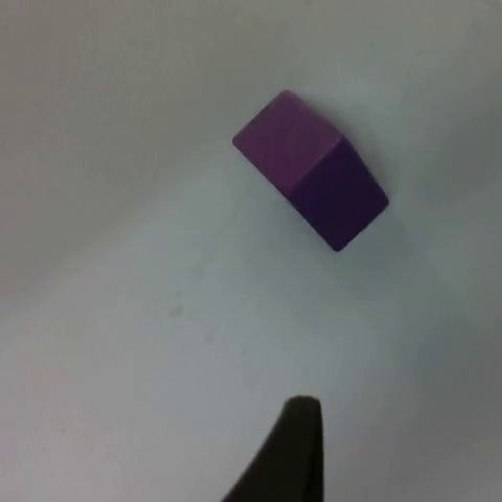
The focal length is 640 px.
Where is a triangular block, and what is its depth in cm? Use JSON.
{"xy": [311, 170], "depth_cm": 20.5}
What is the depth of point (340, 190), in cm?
21.8
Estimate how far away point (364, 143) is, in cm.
24.0
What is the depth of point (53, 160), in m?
0.230
